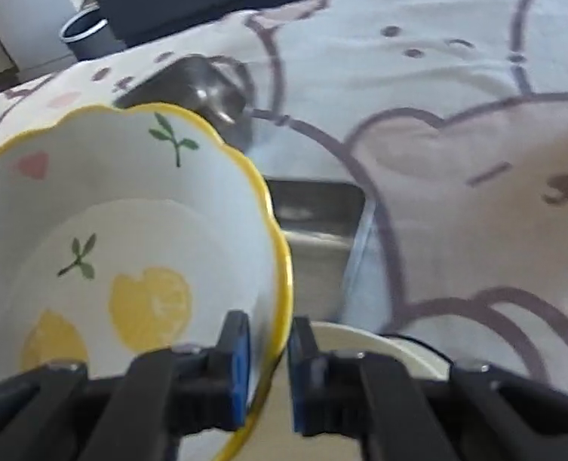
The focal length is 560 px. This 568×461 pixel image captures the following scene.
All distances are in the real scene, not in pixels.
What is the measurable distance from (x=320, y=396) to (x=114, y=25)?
1.043 m

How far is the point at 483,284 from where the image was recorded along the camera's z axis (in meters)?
0.333

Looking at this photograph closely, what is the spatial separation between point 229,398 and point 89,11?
2.319 meters

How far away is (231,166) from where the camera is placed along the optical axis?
0.156m

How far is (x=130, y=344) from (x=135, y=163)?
0.193ft

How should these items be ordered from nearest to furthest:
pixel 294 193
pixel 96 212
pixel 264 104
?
pixel 96 212 < pixel 294 193 < pixel 264 104

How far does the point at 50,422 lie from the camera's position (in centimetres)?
7.1

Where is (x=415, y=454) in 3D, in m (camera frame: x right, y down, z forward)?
(0.017, 0.028, 0.066)

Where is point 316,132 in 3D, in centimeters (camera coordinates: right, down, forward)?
(2.7, -8.1, 46.4)

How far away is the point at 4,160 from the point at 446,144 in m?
0.327

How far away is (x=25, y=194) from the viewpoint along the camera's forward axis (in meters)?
0.183

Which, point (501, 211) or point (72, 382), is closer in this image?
point (72, 382)

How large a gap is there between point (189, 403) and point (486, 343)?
258 millimetres

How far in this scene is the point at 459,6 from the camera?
20.47 inches

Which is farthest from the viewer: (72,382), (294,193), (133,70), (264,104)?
(133,70)

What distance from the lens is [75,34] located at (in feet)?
6.904

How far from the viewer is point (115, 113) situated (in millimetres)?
173

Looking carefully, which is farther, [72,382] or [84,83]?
[84,83]

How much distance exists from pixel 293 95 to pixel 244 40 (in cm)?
12.4

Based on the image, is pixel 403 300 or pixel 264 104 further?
pixel 264 104

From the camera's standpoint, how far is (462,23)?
0.500 meters

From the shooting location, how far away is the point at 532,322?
30.7 centimetres

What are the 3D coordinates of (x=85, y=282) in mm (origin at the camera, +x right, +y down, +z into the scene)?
(-67, 18, 182)
